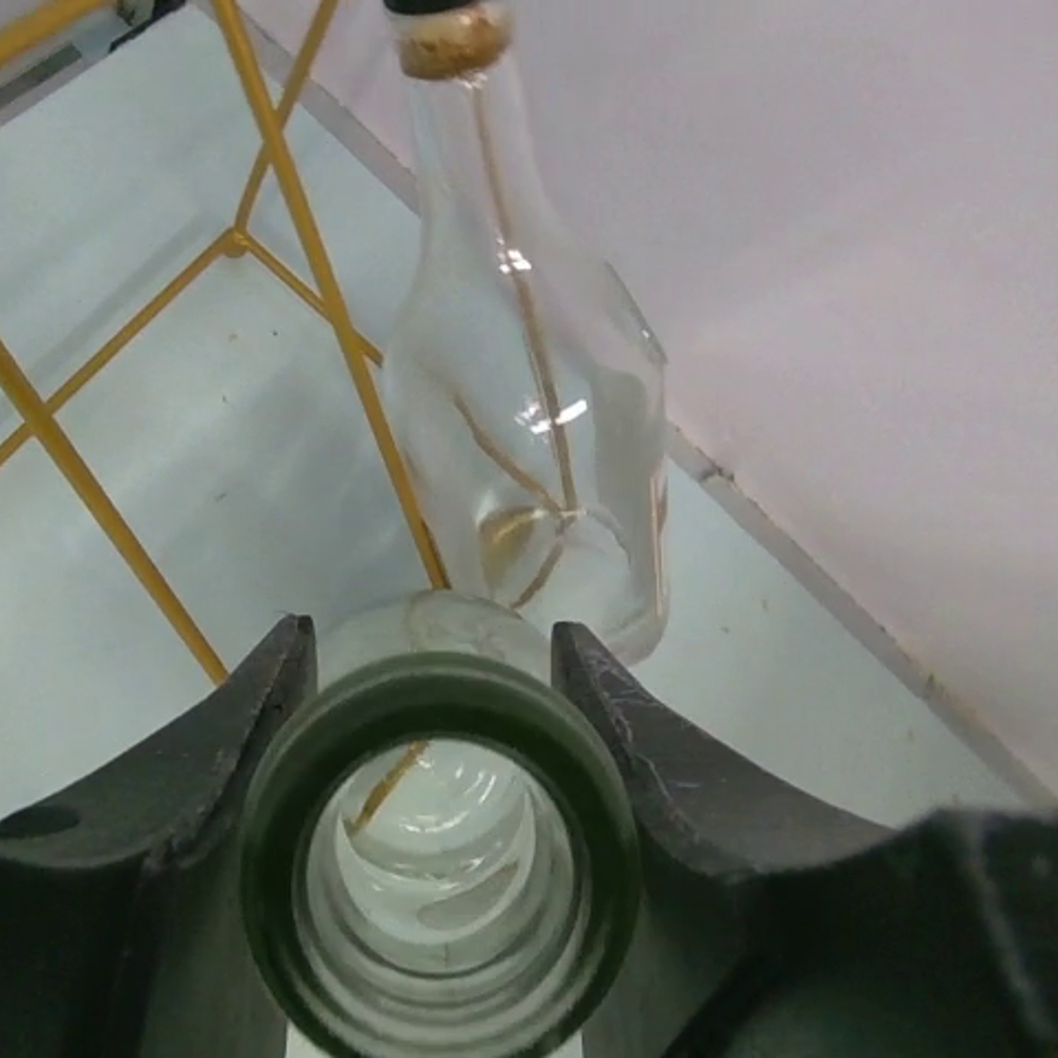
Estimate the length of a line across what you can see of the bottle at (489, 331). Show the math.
Physical size ~ 7.7 cm
Edges: (395, 331), (649, 331)
Apparent size = 649 - 395 = 254 px
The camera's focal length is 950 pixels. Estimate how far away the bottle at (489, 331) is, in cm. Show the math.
Distance from the camera = focal length * physical size / apparent size = 950 * 7.7 / 254 = 28.8 cm
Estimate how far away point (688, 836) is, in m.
0.068
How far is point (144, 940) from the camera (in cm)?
5.4
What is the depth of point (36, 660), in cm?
32.9
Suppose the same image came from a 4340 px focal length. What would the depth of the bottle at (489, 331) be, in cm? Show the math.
Distance from the camera = focal length * physical size / apparent size = 4340 * 7.7 / 254 = 131.6 cm
